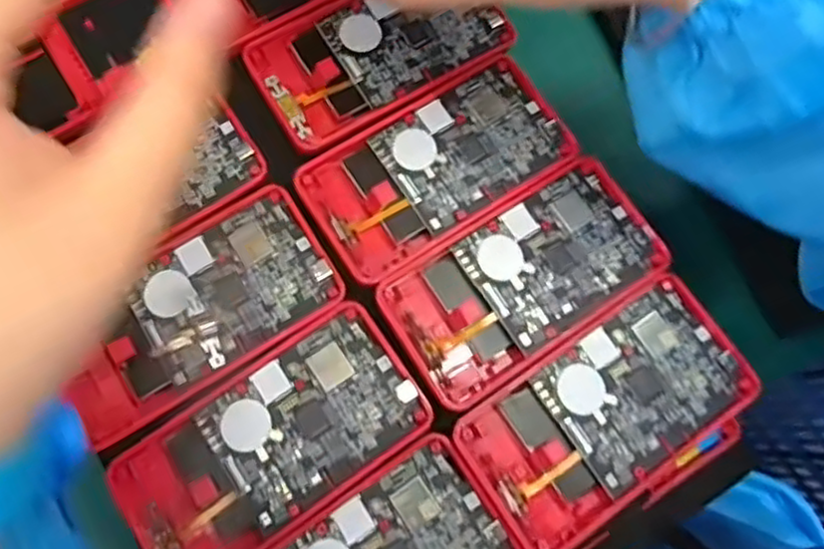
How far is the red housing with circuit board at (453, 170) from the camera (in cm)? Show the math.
Endpoints: (324, 235), (540, 95)
Physical size ~ 11.6 cm
Size in pixels = sqrt((540 - 324)**2 + (235 - 95)**2) = 257 px
Focal length ~ 700 px
Distance = focal length * physical size / size in pixels = 700 * 11.6 / 257 = 31.6 cm
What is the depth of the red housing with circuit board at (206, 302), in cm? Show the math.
Endpoints: (68, 395), (314, 233)
Physical size ~ 12.4 cm
Size in pixels = sqrt((314 - 68)**2 + (395 - 233)**2) = 295 px
Distance = focal length * physical size / size in pixels = 700 * 12.4 / 295 = 29.4 cm
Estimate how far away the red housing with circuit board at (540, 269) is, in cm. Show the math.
Endpoints: (410, 357), (634, 207)
Physical size ~ 11.6 cm
Size in pixels = sqrt((634 - 410)**2 + (357 - 207)**2) = 270 px
Distance = focal length * physical size / size in pixels = 700 * 11.6 / 270 = 30.1 cm
